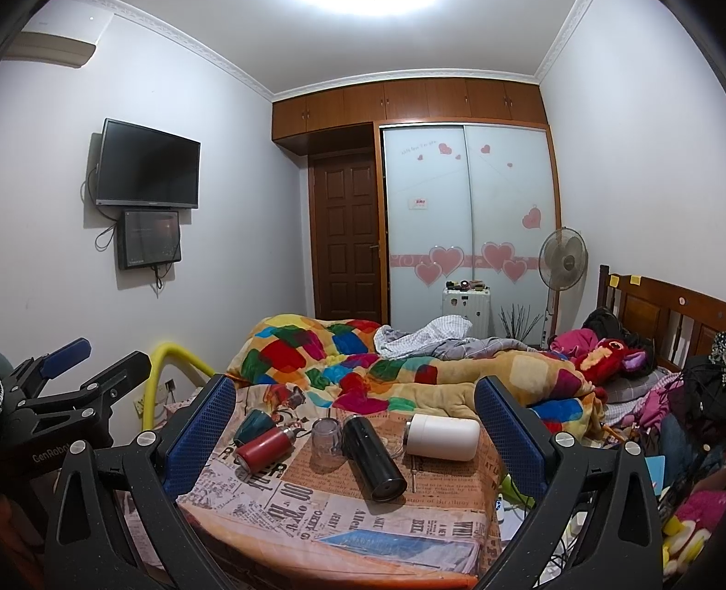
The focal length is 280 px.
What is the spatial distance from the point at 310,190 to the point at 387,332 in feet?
7.557

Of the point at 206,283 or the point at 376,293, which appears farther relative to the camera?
the point at 376,293

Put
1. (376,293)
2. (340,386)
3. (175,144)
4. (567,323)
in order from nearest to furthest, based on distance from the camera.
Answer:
(340,386)
(175,144)
(567,323)
(376,293)

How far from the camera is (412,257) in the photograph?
234.3 cm

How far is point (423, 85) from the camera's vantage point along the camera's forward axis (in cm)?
198.4

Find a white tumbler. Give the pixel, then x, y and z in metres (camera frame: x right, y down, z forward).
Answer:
[442, 437], at (0.146, 0.255, 0.455)

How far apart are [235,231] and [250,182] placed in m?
0.481

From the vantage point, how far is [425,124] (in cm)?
208.4

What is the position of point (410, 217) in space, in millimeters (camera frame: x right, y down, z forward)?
(398, -645, 2286)

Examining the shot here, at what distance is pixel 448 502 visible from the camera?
370 millimetres

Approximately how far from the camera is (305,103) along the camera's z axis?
2.250m

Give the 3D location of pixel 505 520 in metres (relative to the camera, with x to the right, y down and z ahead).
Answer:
(0.243, 0.372, 0.317)

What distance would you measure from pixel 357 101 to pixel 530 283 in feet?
7.153

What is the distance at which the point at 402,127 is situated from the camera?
84.70 inches

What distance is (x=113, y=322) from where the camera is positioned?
97.8cm

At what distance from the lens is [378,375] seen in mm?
1020

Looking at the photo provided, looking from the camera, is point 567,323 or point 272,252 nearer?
point 567,323

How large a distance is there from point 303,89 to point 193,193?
5.385 ft
